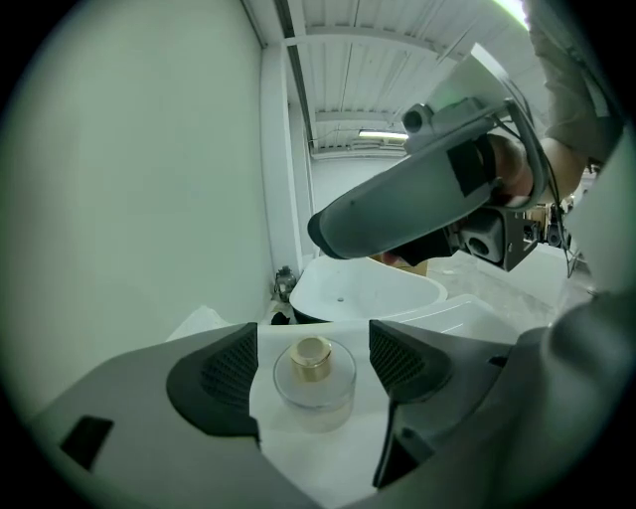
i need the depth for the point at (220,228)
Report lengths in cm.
47.6 cm.
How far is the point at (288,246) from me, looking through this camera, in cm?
107.4 cm.
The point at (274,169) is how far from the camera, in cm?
92.6 cm.
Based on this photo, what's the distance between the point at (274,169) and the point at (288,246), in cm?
54.7 cm.
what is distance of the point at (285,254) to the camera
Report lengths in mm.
1091 mm.
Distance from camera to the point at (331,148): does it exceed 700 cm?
No.
